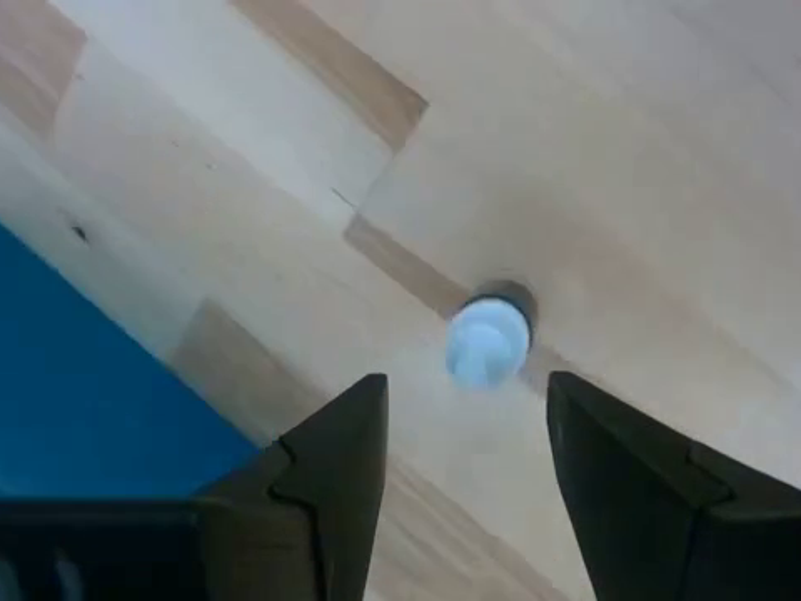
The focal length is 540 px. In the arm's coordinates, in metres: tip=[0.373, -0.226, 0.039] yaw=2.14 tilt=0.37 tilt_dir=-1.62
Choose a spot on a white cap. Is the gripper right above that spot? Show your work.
White cap: at (488, 326)
Going straight down, the gripper lands at: (484, 385)
Gap right in the image ≈ 0.000 m
Gap up in the image ≈ 0.013 m
Image right, in the arm's axes = (cos(yaw), sin(yaw)) = (cos(2.14), sin(2.14)) = (-0.539, 0.842)
Image up, in the arm's axes = (-sin(yaw), cos(yaw)) = (-0.842, -0.539)
Move = gap right × image right + gap up × image up = 0.000 × (-0.539, 0.842) + 0.013 × (-0.842, -0.539) = (-0.011, -0.007) m
Goal = tip + move = (0.373, -0.226) + (-0.011, -0.007) = (0.362, -0.233) m
Length of the move = √((-0.011)² + (-0.007)²) = 0.013 m
Lined up (within 0.02 m)? 0.013 < 0.02, so yes
